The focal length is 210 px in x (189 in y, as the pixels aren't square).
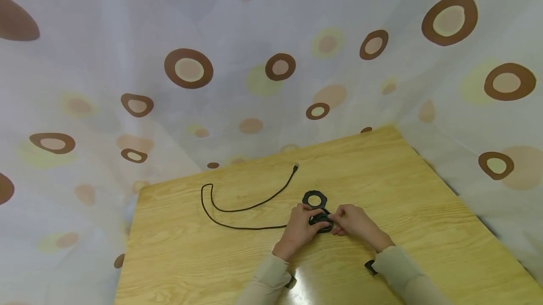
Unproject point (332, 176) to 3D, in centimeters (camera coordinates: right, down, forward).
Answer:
(21.6, 8.3, 68.9)

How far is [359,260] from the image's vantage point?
521 mm

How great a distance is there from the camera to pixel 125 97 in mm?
479

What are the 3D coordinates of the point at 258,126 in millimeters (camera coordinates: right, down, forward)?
(-23, -92, 653)

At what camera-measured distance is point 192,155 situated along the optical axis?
0.712m

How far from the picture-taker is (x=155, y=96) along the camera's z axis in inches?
19.54

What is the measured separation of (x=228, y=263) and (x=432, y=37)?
0.798m

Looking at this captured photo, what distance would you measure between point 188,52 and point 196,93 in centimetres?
9.8

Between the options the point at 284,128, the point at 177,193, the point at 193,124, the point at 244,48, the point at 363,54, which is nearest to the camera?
the point at 244,48

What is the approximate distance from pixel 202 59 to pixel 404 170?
0.666 meters

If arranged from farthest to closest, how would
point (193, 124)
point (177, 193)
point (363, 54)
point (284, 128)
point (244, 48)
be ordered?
point (177, 193) > point (284, 128) > point (193, 124) > point (363, 54) > point (244, 48)

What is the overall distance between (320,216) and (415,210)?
0.849 ft

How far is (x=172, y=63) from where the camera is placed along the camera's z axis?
1.473ft

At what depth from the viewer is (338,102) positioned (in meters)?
0.632

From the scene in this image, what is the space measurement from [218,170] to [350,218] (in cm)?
49.6

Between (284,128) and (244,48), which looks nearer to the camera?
(244,48)

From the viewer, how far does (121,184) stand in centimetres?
67.4

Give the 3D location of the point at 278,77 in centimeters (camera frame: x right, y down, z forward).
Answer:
(3.0, -20.8, 51.7)

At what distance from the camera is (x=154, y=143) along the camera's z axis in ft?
2.046

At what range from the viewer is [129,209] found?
0.726 meters

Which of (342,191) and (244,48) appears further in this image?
(342,191)

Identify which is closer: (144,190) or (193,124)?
(193,124)

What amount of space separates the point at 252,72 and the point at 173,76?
178 mm
